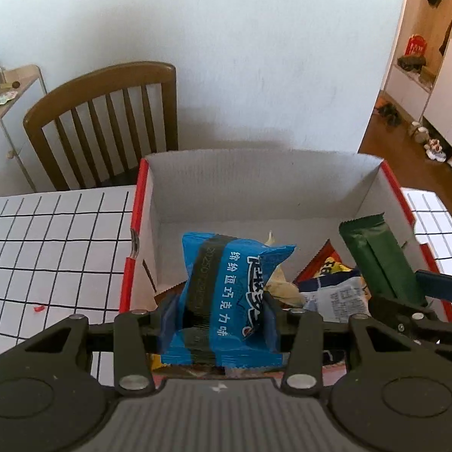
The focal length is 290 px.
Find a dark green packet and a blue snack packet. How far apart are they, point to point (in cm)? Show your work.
Dark green packet: at (368, 236), depth ≈ 18.3 cm
Blue snack packet: at (220, 317), depth ≈ 12.8 cm
Difference across the image ≈ 11.2 cm
Depth difference = 18.3 - 12.8 = 5.5 cm
Distance = √(difference across the image² + depth difference²) = √(11.2² + 5.5²) = 12.5 cm
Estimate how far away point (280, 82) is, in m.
0.912
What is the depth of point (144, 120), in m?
0.833
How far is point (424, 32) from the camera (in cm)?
166.4
